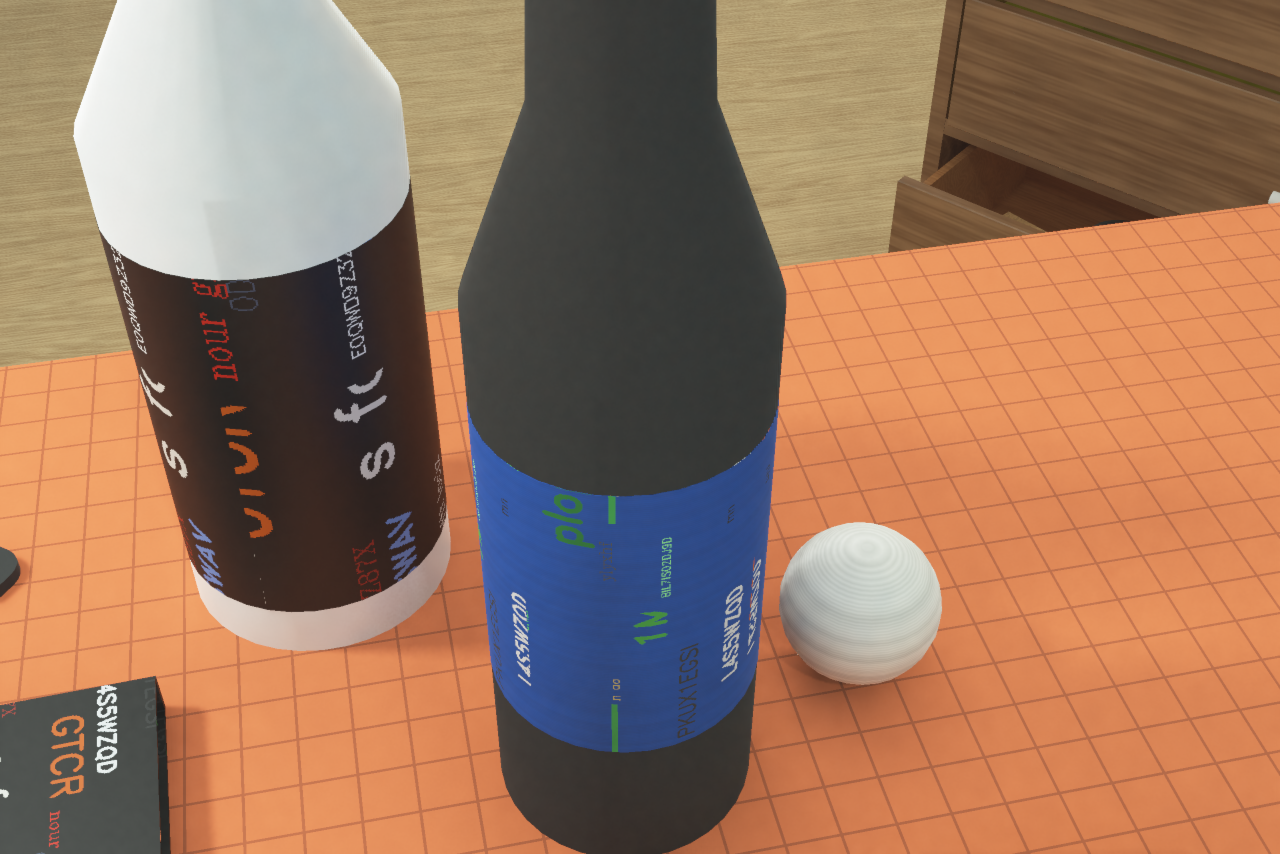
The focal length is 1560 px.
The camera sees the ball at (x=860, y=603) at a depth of 14.4 inches.
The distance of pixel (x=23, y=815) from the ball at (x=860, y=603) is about 7.7 inches.
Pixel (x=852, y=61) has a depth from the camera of 85.5 inches.
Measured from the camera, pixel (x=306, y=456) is 14.0 inches away.
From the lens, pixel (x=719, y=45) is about 86.8 inches away.
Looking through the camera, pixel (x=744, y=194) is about 10.5 inches away.
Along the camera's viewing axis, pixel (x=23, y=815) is 13.7 inches out.
